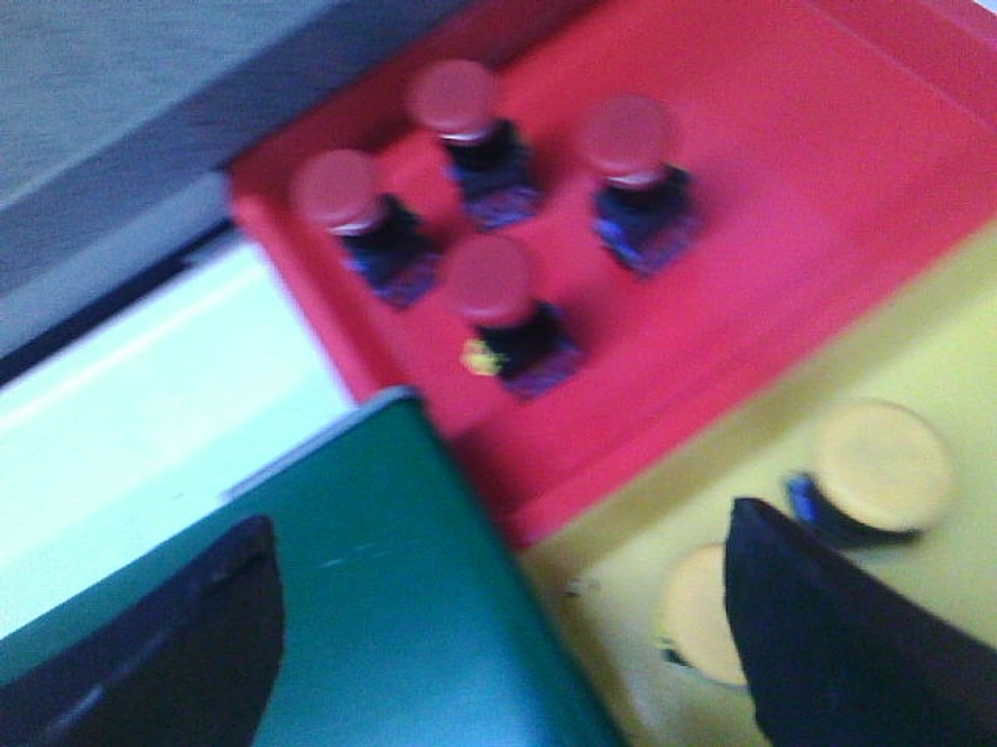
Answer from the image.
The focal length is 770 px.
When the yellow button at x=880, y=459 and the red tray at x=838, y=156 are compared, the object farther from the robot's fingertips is the red tray.
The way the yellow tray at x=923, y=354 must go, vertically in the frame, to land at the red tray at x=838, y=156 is up.
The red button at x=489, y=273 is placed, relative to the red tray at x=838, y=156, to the left in this shot.
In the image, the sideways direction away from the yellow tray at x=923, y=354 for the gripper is left.
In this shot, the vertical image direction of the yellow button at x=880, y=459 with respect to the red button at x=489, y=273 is down.
